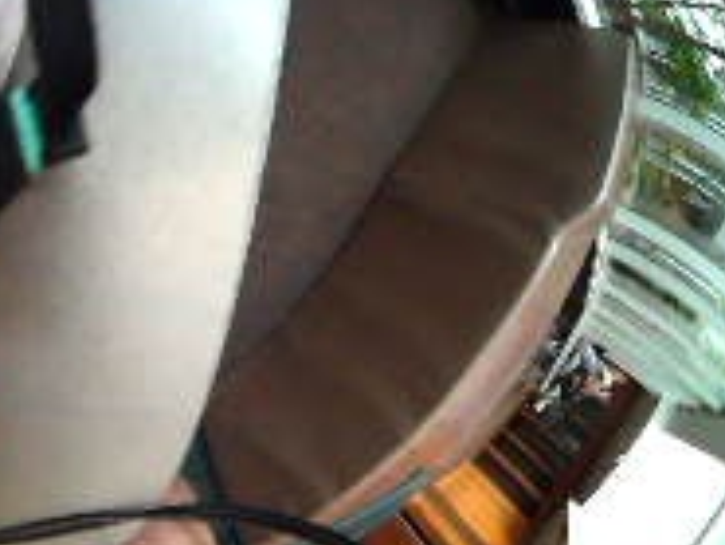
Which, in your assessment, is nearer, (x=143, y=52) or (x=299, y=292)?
(x=143, y=52)

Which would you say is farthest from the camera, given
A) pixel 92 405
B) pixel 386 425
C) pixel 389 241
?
pixel 389 241

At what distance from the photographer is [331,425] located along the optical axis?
1.755ft

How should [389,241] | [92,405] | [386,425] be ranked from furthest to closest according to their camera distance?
[389,241] → [386,425] → [92,405]

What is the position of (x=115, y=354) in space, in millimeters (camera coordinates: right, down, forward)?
(-76, 27, 69)

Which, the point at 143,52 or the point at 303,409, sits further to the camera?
the point at 303,409

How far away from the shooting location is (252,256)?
2.033 feet

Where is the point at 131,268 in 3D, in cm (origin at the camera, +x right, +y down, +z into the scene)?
(-6.3, -0.1, 6.5)

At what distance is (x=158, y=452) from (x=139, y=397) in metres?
0.037

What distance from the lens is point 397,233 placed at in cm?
66.6

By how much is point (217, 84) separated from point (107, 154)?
0.034 metres

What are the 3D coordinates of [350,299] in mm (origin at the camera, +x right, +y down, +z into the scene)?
(-24, 60, 656)

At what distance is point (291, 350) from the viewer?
676 mm

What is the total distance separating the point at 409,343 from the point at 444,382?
0.097 metres

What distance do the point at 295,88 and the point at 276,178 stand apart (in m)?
0.191

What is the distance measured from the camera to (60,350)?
2.23 inches

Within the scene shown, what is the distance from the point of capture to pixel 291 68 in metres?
0.504

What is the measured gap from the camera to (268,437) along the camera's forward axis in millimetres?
579

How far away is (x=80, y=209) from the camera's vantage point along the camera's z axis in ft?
0.166

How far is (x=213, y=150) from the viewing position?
70mm

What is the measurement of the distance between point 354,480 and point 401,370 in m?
0.213

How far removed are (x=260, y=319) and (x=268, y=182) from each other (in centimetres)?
33.8
